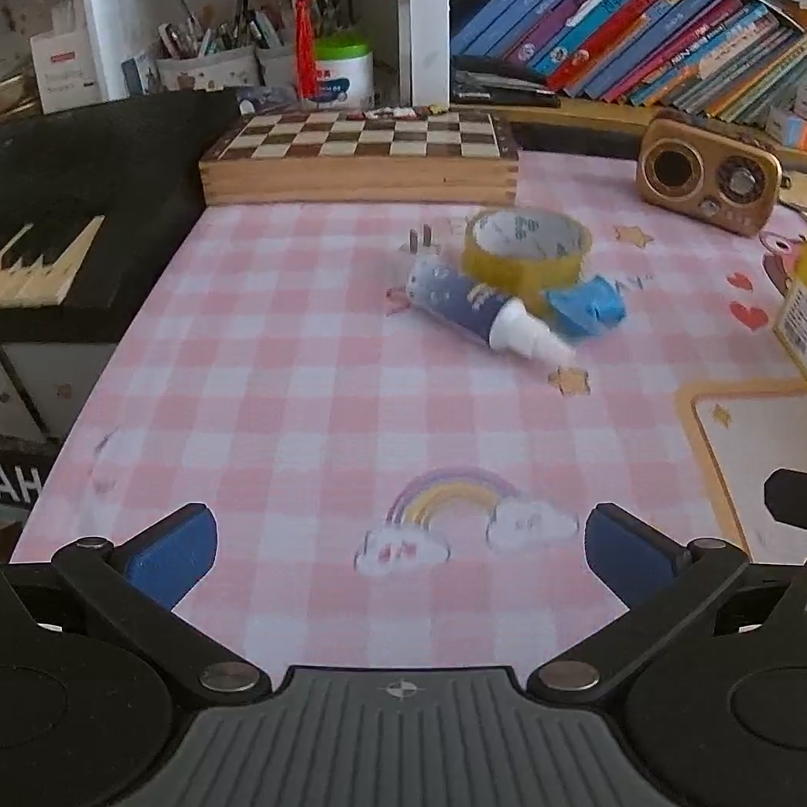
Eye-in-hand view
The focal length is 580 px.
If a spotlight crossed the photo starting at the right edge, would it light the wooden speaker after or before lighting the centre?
Before.
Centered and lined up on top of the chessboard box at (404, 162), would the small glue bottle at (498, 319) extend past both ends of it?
No.
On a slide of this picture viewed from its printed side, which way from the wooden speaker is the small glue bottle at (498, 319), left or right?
Left.
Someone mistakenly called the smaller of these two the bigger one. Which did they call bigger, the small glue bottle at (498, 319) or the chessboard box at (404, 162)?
The small glue bottle.
